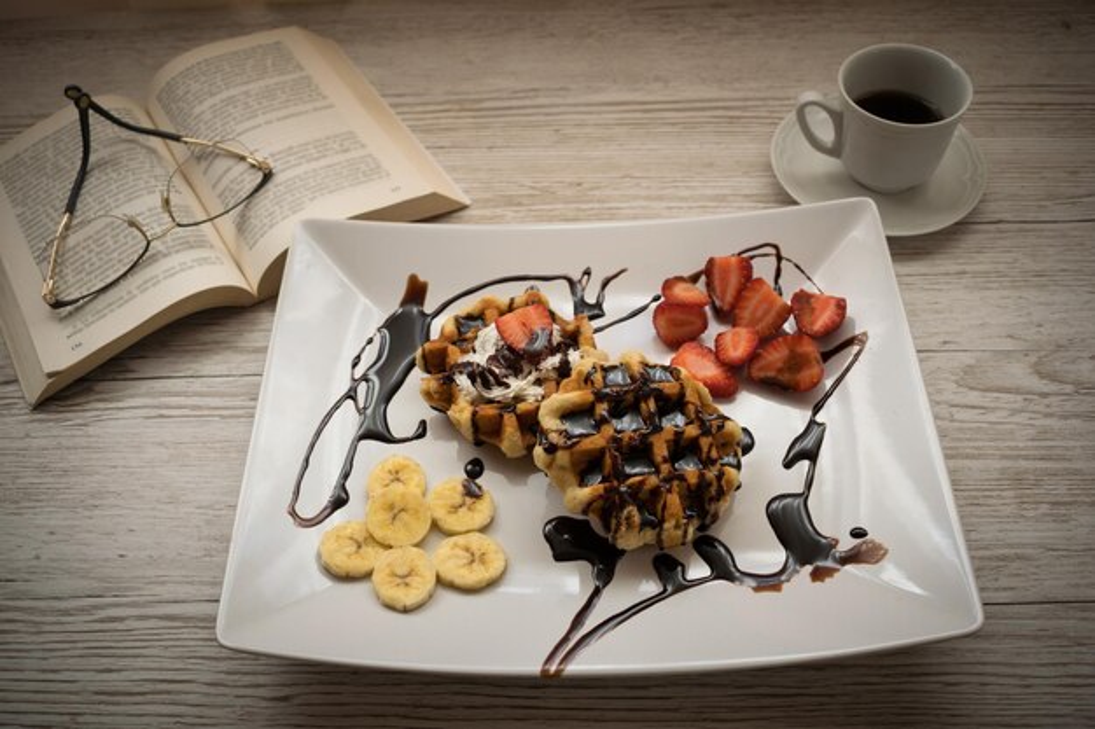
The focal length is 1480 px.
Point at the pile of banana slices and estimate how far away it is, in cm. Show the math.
Location: (406, 534)
Opposite edges: (320, 542), (497, 542)
Span in the image = 497 - 320 = 177 px
Physical span ≈ 7.4 cm
Distance = focal length * physical span / span in the image = 1480 * 7.4 / 177 = 61.9 cm
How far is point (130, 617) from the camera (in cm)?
64.4
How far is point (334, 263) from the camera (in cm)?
71.5
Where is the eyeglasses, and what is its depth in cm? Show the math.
Location: (126, 235)
Opposite edges: (42, 285), (237, 142)
Span in the image = sqrt((237 - 42)^2 + (285 - 142)^2) = 242 px
Physical span ≈ 12.3 cm
Distance = focal length * physical span / span in the image = 1480 * 12.3 / 242 = 75.2 cm
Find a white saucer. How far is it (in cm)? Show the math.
Location: (891, 207)
Opposite edges: (772, 165), (980, 198)
Span in the image = sqrt((980 - 772)^2 + (198 - 165)^2) = 211 px
Physical span ≈ 11.1 cm
Distance = focal length * physical span / span in the image = 1480 * 11.1 / 211 = 77.9 cm
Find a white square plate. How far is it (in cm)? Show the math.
Location: (543, 588)
Opposite edges: (249, 457), (947, 478)
Span in the image = sqrt((947 - 249)^2 + (478 - 457)^2) = 698 px
Physical span ≈ 29.9 cm
Distance = focal length * physical span / span in the image = 1480 * 29.9 / 698 = 63.4 cm
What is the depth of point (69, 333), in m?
0.72
